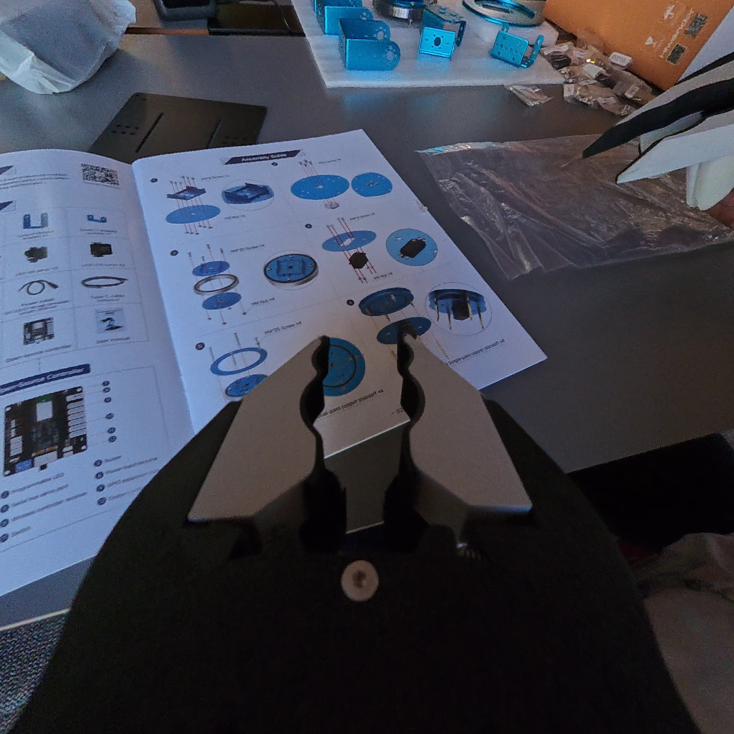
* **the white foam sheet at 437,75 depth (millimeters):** 374
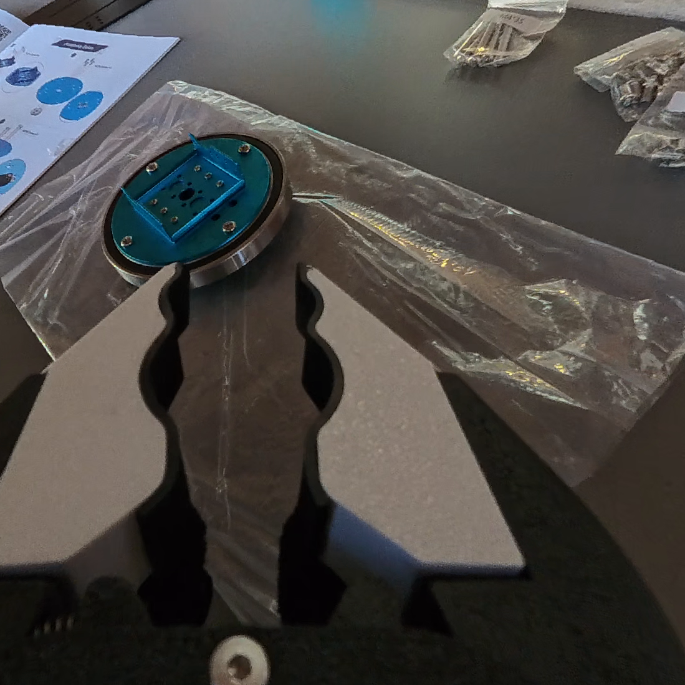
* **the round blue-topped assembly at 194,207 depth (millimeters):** 220
